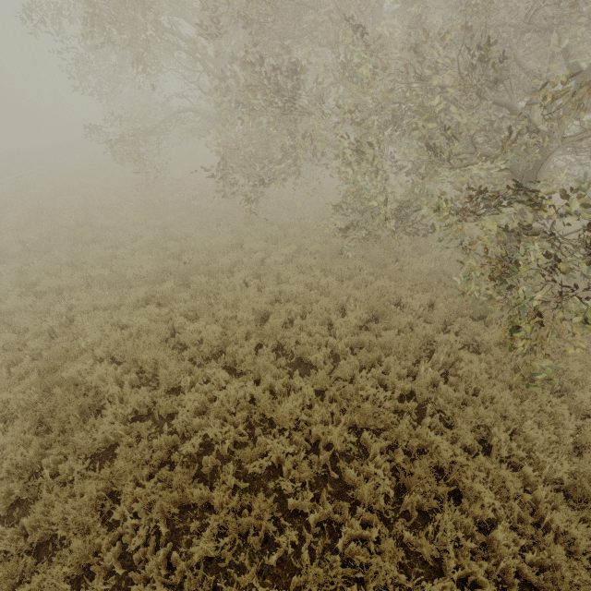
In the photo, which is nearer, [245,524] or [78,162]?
[245,524]

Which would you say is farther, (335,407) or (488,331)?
(488,331)

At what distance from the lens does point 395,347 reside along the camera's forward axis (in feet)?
22.5

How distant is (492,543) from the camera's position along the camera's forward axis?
4102 mm

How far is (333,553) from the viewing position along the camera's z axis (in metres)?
4.14

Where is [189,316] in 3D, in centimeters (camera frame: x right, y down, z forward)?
(-293, 58, 820)

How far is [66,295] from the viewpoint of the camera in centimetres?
912

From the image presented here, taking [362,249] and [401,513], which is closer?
[401,513]

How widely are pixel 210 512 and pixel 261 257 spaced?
7410 millimetres

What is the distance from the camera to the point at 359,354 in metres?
6.73

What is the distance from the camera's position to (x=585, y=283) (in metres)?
8.94

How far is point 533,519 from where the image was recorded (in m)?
4.33

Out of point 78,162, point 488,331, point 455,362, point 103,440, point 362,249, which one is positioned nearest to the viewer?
point 103,440

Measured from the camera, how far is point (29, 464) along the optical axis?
4832 mm

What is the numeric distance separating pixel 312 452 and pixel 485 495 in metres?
2.64

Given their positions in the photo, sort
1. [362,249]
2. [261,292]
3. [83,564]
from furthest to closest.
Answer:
[362,249] > [261,292] > [83,564]

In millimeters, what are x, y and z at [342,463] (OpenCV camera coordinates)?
(742, 2665, 4699)

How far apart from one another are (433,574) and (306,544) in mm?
1736

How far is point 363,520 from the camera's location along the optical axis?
14.3 feet

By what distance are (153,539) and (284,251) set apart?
27.1ft

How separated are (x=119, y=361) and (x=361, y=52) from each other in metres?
8.14

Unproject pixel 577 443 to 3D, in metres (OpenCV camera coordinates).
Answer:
(5.05, 2.65, 5.29)

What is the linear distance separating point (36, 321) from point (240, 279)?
5288 mm
